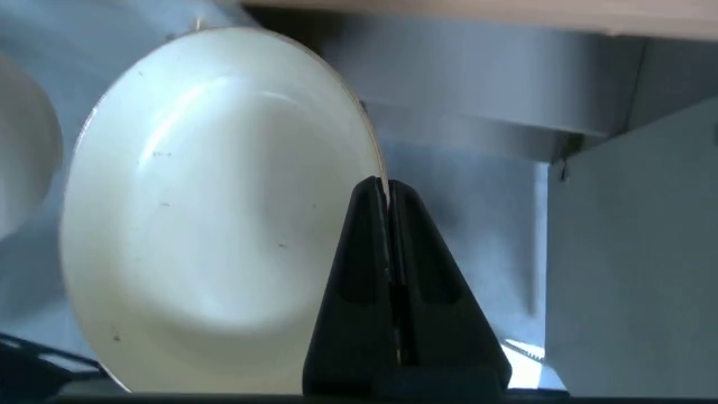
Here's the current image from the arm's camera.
Looking at pixel [573, 69] and pixel [637, 274], the one further back is pixel [573, 69].
As far as I can tell, pixel [281, 278] is 178 millimetres from the camera.
Measured in 3D, the distance from pixel [281, 303] to pixel [637, 274] is 388 millimetres.
The direct distance between pixel [281, 278] and pixel [389, 67] works out to 454 millimetres.
Relative to pixel [227, 164], pixel [389, 67] is further back by 373 millimetres.
The distance from pixel [236, 297] to pixel [227, 164] is 67 millimetres.
